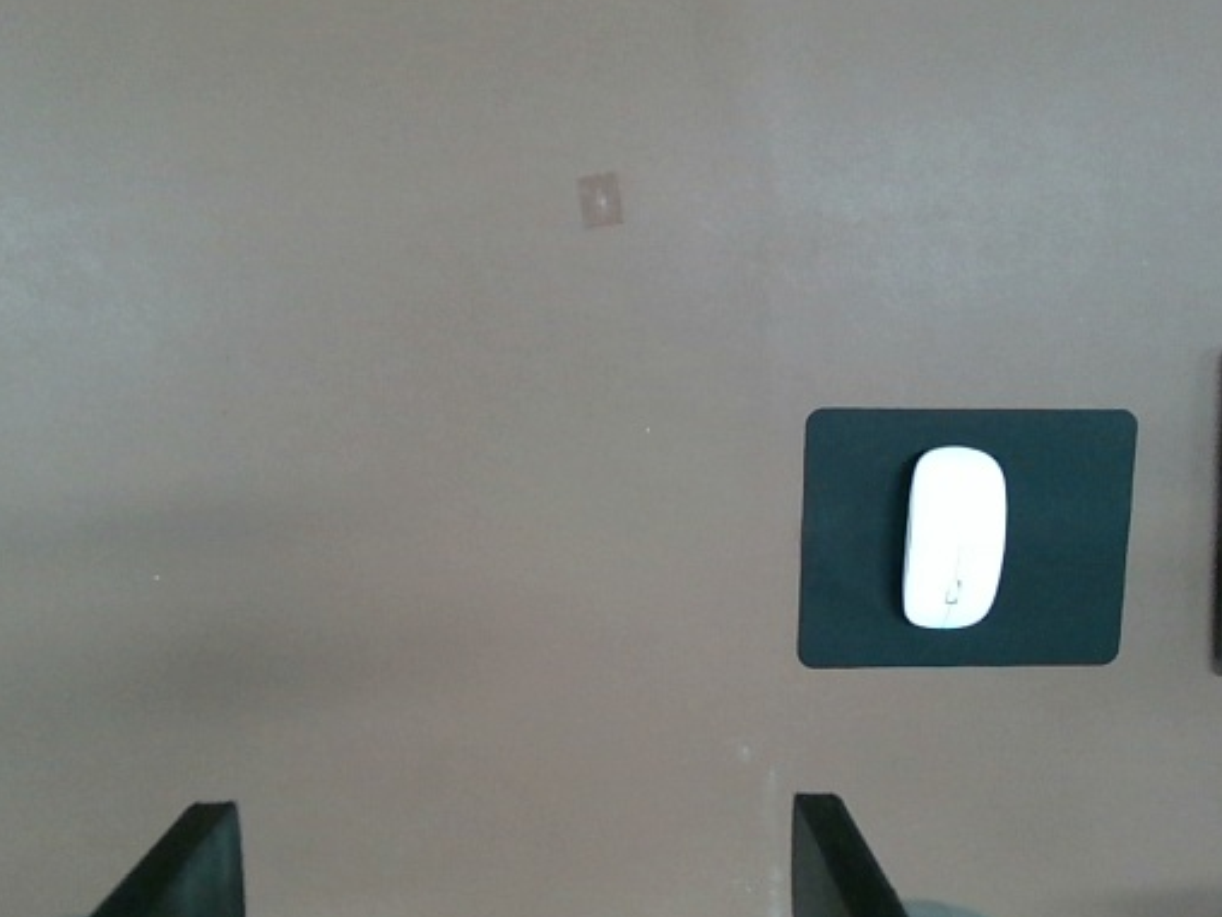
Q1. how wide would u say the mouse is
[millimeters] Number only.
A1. 60

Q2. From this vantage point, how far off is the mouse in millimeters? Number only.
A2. 562

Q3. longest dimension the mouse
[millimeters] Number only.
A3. 115

